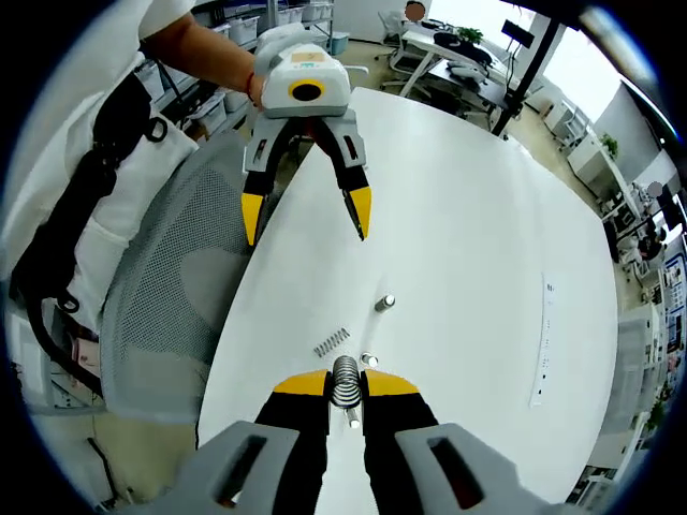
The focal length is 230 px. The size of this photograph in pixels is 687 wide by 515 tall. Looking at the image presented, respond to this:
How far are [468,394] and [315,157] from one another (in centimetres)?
51.1

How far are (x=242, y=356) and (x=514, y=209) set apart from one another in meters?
0.621

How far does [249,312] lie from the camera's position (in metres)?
0.304

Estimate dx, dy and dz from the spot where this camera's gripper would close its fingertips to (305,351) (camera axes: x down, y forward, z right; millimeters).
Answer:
(56, 168, -62)

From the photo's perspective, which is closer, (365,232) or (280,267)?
(365,232)

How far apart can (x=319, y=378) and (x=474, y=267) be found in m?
0.357

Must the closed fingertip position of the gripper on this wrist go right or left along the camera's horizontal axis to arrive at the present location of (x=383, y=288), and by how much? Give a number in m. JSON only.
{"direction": "right", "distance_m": 0.050}

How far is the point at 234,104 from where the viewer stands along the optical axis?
1.261 metres

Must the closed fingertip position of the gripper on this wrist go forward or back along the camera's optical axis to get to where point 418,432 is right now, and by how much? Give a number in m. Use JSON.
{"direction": "back", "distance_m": 0.072}

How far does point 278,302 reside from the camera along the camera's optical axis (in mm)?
314

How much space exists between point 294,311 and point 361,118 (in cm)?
46.9

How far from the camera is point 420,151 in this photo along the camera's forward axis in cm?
44.3

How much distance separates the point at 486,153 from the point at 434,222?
0.334 m

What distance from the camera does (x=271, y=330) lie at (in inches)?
11.77

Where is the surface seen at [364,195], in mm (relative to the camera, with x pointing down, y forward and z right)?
(-64, 200, 15)

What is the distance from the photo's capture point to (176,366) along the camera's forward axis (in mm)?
239

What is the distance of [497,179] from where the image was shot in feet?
1.453

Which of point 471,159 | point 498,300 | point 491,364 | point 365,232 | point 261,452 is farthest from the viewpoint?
point 471,159

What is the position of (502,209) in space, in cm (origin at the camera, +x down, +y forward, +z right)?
(-12.6, 41.0, 34.8)

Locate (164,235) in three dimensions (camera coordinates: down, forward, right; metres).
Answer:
(-0.042, 0.234, -0.251)

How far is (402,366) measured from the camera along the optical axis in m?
0.294

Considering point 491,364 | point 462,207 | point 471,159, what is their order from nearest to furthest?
point 491,364, point 462,207, point 471,159

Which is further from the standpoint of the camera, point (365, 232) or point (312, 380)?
point (365, 232)

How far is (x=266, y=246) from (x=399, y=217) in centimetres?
22.7

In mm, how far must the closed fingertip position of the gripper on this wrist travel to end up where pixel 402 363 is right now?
201

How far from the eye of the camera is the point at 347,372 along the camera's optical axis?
0.110m

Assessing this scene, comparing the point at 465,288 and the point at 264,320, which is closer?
the point at 264,320
